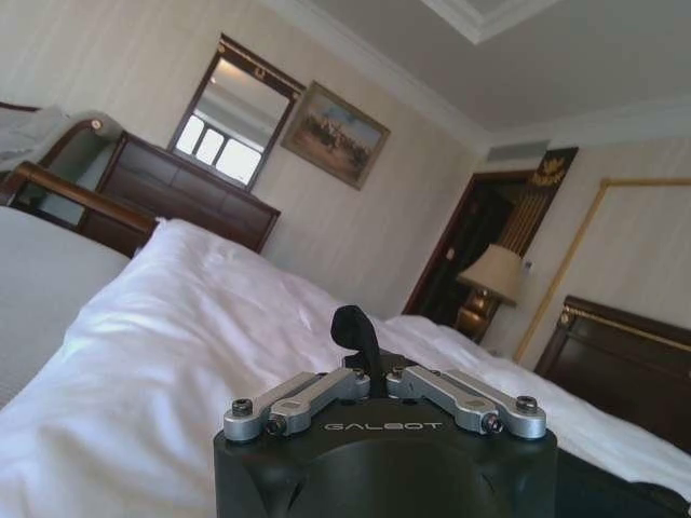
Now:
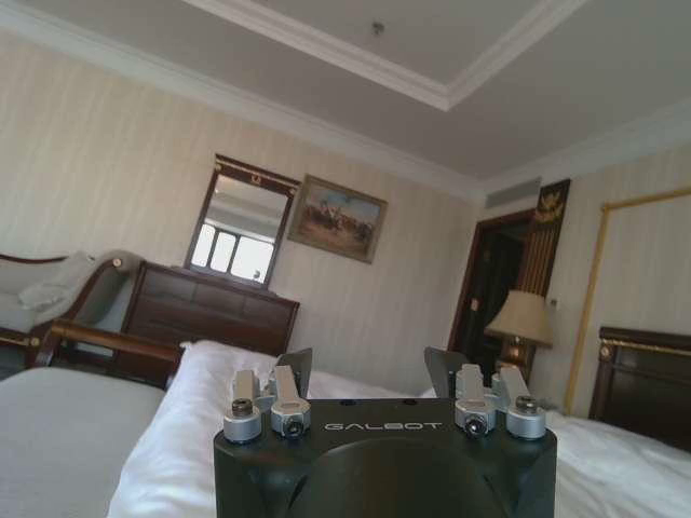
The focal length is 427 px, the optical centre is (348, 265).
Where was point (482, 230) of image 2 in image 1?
[476, 182]
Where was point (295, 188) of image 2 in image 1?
[298, 92]
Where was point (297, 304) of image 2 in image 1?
[277, 213]
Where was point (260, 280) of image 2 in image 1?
[244, 181]
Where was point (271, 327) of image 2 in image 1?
[247, 230]
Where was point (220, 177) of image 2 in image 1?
[222, 61]
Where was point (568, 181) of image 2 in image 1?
[575, 150]
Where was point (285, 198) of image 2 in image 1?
[286, 101]
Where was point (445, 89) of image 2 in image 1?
[481, 19]
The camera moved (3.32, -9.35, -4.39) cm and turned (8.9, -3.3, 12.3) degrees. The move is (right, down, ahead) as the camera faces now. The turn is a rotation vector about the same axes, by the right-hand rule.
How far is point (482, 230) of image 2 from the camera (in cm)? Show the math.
In image 1: (476, 182)
Lens distortion: small
Corrected for the turn = (476, 182) rotated by (-8.9, 3.3, -12.3) degrees = (486, 220)
Parallax in y = 220 − 230 = -10 px
Pixels from centre = 220 − 265 = -45 px
Depth = (focal length × move down − pixels from centre × move ahead) / parallax = (427 × (-9.35) − (-45) × (-4.39)) / (-10) = (-3992.45 − 197.55) / (-10) = -4190 / (-10) = 419.0 cm
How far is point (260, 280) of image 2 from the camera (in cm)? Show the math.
In image 1: (244, 181)
Lens distortion: small
Corrected for the turn = (244, 181) rotated by (-8.9, 3.3, -12.3) degrees = (263, 269)
Parallax in y = 269 − 280 = -11 px
Pixels from centre = 269 − 265 = 4 px
Depth = (focal length × move down − pixels from centre × move ahead) / parallax = (427 × (-9.35) − 4 × (-4.39)) / (-11) = (-3992.45 − (-17.56)) / (-11) = -3974.89 / (-11) = 361.4 cm
